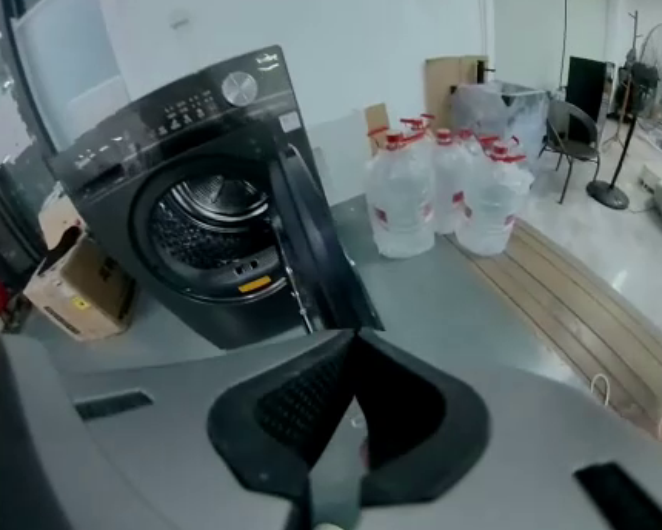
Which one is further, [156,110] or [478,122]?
[478,122]

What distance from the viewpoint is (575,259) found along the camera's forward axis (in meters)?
0.812

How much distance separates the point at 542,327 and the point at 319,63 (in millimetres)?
1648

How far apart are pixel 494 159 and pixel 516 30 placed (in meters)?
1.854

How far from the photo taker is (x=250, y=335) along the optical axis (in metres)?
0.916

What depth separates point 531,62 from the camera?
117.6cm

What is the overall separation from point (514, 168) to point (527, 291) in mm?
525

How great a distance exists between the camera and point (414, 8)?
788 mm

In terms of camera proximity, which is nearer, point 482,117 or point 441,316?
point 441,316

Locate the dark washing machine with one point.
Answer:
(200, 213)

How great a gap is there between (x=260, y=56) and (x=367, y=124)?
107.9cm

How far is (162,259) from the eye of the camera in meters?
0.609

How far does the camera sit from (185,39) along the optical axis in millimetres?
722

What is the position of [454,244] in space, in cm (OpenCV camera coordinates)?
(59.6, -8.4, 102.3)

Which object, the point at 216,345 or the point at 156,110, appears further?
the point at 216,345

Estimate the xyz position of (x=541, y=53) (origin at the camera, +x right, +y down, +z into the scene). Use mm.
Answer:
(2060, -2002, 1107)

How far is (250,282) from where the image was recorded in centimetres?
75.5

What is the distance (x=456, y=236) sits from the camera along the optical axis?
1040 millimetres

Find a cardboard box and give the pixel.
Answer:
(86,290)
